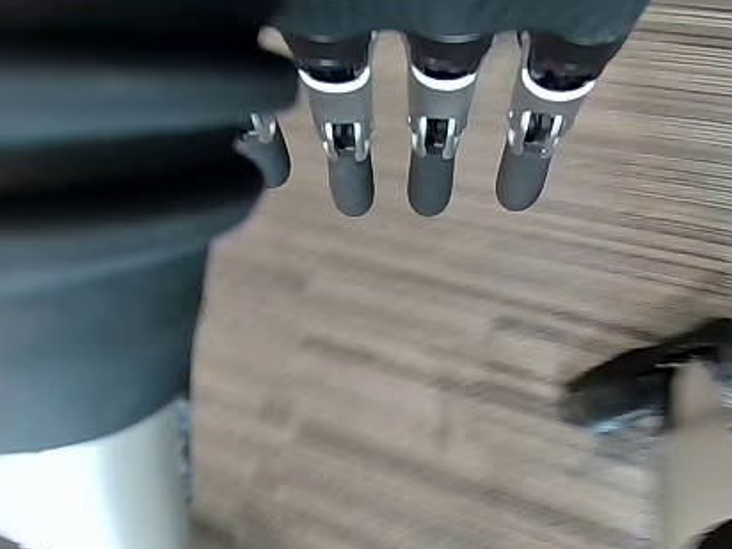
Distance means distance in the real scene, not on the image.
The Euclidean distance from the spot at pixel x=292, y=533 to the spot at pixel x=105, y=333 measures 73 centimetres.
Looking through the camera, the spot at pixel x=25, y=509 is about 7 centimetres away.
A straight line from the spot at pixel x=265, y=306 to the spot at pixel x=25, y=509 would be 67 centimetres long.
